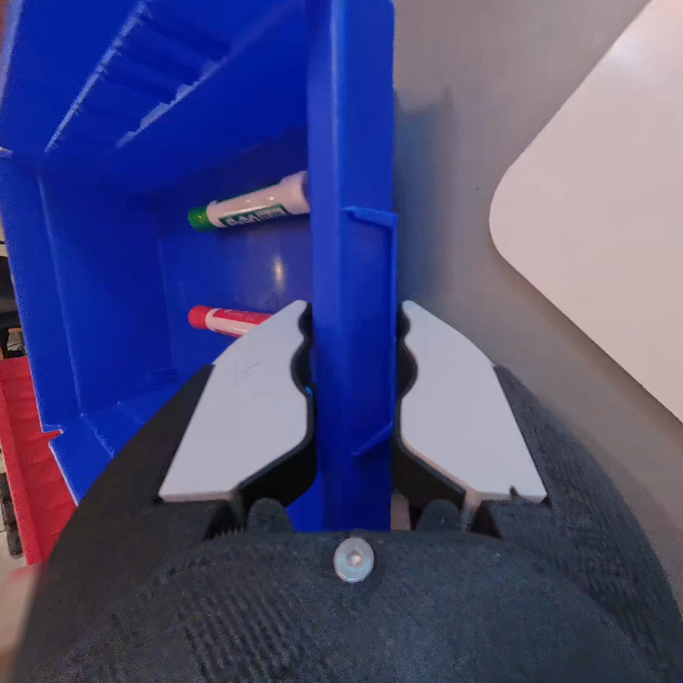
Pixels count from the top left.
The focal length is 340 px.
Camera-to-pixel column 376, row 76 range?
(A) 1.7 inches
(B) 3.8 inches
B

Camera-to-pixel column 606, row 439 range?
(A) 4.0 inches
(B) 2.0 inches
A

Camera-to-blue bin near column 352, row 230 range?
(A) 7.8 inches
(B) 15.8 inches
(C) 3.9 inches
C

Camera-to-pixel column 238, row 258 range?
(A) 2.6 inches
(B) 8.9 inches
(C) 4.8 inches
B

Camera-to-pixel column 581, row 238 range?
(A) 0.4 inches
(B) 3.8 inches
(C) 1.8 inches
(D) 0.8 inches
B

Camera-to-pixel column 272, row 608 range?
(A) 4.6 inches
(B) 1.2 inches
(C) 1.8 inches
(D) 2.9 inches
C

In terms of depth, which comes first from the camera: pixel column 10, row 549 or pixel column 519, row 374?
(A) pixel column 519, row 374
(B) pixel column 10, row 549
A

